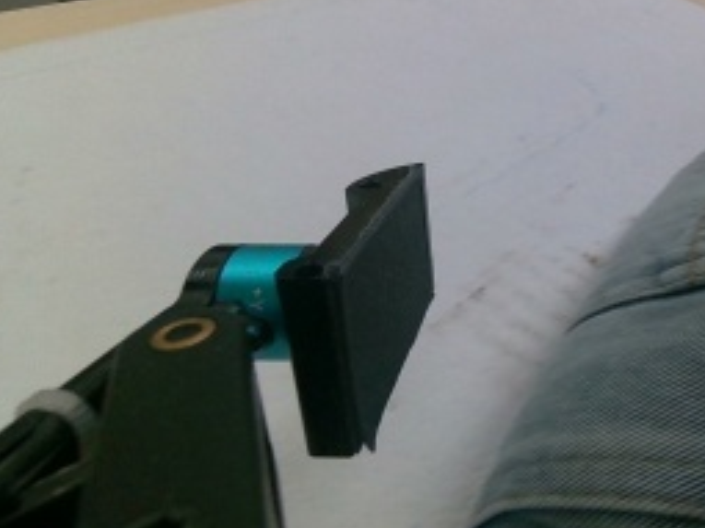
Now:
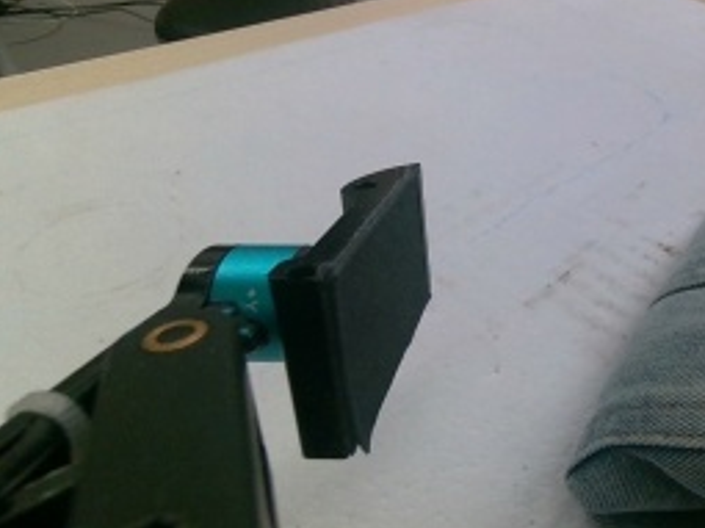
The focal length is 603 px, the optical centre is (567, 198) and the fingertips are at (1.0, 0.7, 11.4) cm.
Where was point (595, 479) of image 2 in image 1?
out of view
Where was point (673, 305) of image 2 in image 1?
[590, 327]
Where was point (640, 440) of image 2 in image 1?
[535, 503]
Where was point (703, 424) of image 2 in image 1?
[602, 479]
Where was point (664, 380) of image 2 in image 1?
[563, 427]
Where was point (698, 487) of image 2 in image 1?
out of view
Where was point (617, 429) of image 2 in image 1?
[512, 491]
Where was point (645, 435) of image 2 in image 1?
[540, 496]
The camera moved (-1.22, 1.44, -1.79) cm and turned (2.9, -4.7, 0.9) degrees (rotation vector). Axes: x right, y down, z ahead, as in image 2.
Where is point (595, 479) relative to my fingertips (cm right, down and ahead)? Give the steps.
In image 1: out of view, so can't triangulate
Estimated depth ≈ 14.9 cm
Right of the camera = (x − centre x) × depth / focal length = (595 − 567) × 14.9 / 603 = 0.7 cm
Down from the camera = (y − centre y) × depth / focal length = (479 − 198) × 14.9 / 603 = 6.9 cm
From the fingertips = (right, down, depth) − fingertips = (0.7, 6.9, 14.9) − (1.0, 0.7, 11.4) = (-0.3, 6.2, 3.5) cm
Between the fingers? no
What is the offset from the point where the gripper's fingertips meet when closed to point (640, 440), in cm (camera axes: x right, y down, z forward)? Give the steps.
In image 1: (535, 503)
Lens distortion: small
Without the rotation = (535, 503) rotated by (-2.9, 4.7, -0.9) degrees = (589, 542)
Shift in y = 542 − 440 = 102 px
Pixels from centre = 542 − 198 = 344 px
Depth = (focal length × move down − pixels from centre × move ahead) / shift = (603 × 1.44 − 344 × (-1.79)) / 102 = (868.32 − (-615.76)) / 102 = 1484.08 / 102 = 14.5 cm
Right of the camera = (x − centre x) × depth / focal length = (640 − 567) × 14.5 / 603 = 1.8 cm
Down from the camera = (y − centre y) × depth / focal length = (440 − 198) × 14.5 / 603 = 5.8 cm
From the fingertips = (right, down, depth) − fingertips = (1.8, 5.8, 14.5) − (1.0, 0.7, 11.4) = (0.8, 5.1, 3.1) cm
Between the fingers? no
